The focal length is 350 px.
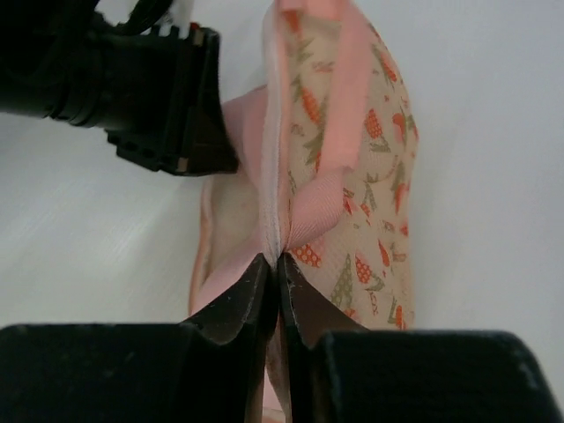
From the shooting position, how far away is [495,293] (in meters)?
0.287

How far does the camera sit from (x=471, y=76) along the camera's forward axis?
0.356m

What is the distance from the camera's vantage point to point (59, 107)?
0.183 meters

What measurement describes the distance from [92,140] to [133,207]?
86 millimetres

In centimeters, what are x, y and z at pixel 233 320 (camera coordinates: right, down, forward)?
(-1.1, 2.5, 8.0)

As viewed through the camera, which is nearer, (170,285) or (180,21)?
(180,21)

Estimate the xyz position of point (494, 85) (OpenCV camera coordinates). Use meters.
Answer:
(0.215, -0.130, 0.352)

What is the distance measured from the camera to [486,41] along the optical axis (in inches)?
14.55

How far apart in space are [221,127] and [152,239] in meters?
0.119

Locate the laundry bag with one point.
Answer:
(370,176)

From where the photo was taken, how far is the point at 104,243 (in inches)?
12.05

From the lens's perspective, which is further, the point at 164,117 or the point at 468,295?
the point at 468,295

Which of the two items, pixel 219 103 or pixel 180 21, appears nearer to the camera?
pixel 180 21

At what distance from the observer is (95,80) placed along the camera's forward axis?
7.31 inches

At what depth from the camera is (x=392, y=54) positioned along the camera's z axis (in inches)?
14.41

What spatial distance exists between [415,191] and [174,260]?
0.730ft

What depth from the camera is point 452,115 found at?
34.2 cm

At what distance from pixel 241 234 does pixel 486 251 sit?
8.33 inches
